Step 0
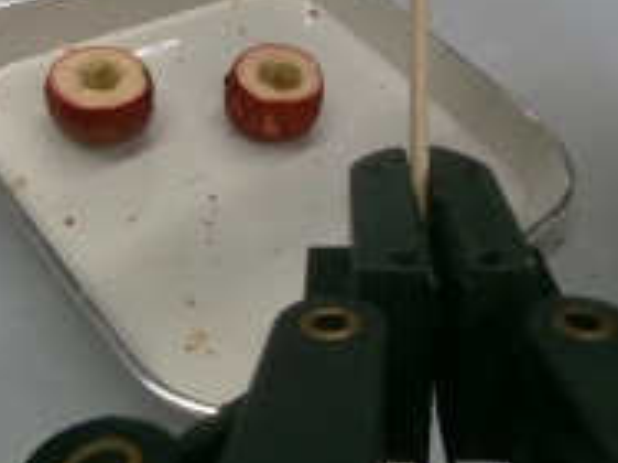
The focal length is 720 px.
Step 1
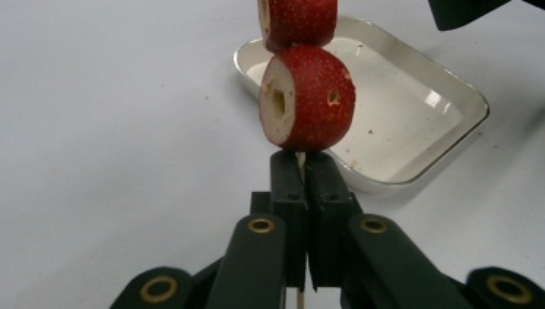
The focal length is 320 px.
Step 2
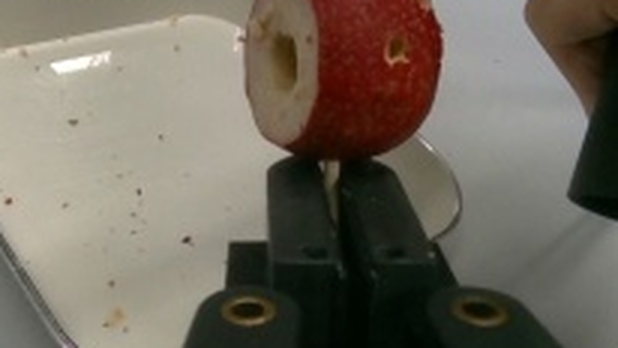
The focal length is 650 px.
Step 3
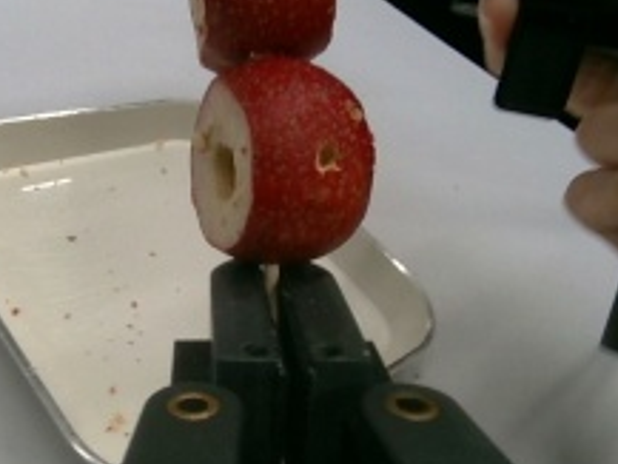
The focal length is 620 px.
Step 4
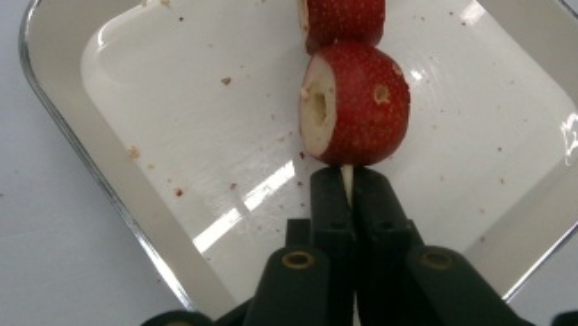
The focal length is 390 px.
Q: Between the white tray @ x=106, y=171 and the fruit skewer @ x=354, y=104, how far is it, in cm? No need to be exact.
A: 7 centimetres
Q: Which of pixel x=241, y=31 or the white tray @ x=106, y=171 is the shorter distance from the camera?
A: the white tray @ x=106, y=171
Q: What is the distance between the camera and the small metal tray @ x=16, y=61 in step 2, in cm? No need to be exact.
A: 22 centimetres
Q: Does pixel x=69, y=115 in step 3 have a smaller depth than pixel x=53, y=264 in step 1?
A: nope
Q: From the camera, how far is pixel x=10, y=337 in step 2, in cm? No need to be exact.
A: 16 centimetres
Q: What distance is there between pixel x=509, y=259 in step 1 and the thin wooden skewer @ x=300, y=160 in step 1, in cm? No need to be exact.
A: 16 centimetres
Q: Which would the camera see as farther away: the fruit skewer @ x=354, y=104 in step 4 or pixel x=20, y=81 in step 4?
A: pixel x=20, y=81 in step 4
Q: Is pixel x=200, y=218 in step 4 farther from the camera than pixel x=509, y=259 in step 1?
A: nope
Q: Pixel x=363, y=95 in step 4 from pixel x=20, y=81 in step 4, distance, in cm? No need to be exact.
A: 11 centimetres
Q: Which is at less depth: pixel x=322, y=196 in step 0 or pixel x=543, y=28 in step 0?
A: pixel x=322, y=196 in step 0
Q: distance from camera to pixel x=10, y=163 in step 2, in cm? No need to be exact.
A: 19 centimetres
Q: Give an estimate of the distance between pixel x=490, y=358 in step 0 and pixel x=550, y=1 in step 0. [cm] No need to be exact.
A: 29 centimetres
